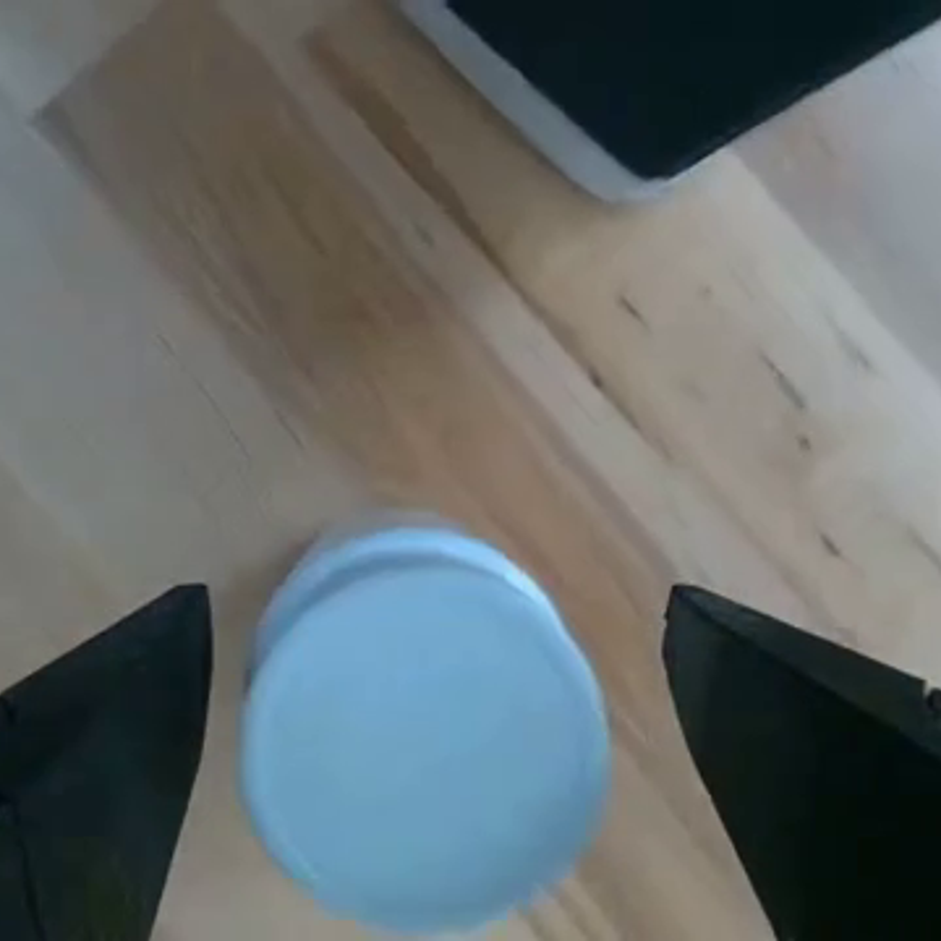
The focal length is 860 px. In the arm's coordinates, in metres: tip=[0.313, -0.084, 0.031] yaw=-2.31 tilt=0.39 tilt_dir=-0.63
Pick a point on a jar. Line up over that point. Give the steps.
Jar: at (424, 725)
Going straight down, the gripper lands at: (456, 620)
Offset right in the image ≈ -0.004 m
Offset up in the image ≈ -0.005 m
Image right, in the arm's axes = (cos(yaw), sin(yaw)) = (cos(-2.31), sin(-2.31)) = (-0.674, -0.739)
Image up, in the arm's axes = (-sin(yaw), cos(yaw)) = (0.739, -0.674)
Move = offset right · image right + offset up · image up = -0.004 · (-0.674, -0.739) + (-0.005) · (0.739, -0.674) = (-0.001, 0.006) m
Target = tip + move = (0.313, -0.084) + (-0.001, 0.006) = (0.312, -0.078) m
Length of the move = √((-0.001)² + 0.006²) = 0.006 m
Already lined up (within 0.02 m)? 0.006 < 0.02, so yes
